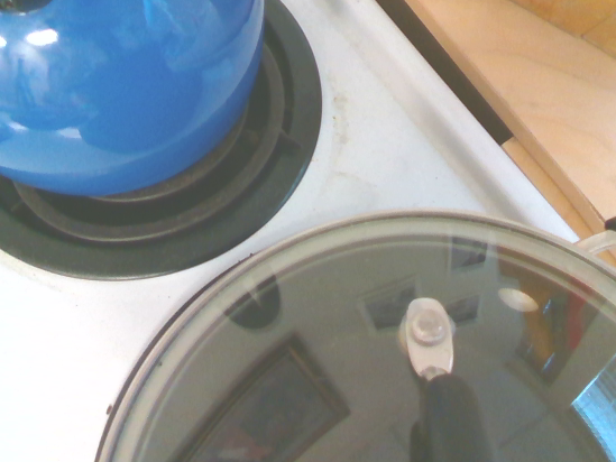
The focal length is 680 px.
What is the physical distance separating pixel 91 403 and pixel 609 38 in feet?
0.971

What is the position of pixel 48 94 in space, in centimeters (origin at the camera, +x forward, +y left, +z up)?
(23.0, 8.7, 4.6)

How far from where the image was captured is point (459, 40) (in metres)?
0.344

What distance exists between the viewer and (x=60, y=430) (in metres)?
0.287

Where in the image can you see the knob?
(457,430)

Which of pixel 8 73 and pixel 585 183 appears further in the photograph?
pixel 585 183

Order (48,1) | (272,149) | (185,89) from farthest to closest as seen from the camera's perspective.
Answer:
(272,149) → (185,89) → (48,1)

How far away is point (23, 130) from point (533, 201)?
221 mm

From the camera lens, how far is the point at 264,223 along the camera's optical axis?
31.4cm

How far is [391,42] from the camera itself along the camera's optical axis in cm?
34.9

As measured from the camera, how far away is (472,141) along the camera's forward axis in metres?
0.328

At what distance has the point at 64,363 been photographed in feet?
0.968

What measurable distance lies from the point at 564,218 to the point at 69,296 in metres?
0.231

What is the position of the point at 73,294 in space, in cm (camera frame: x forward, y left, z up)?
(30.4, 10.3, -2.8)

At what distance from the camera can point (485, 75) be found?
1.110 ft

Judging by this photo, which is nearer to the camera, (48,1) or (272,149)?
(48,1)

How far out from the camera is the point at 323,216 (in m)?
0.321

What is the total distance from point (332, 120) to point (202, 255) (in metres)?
0.095
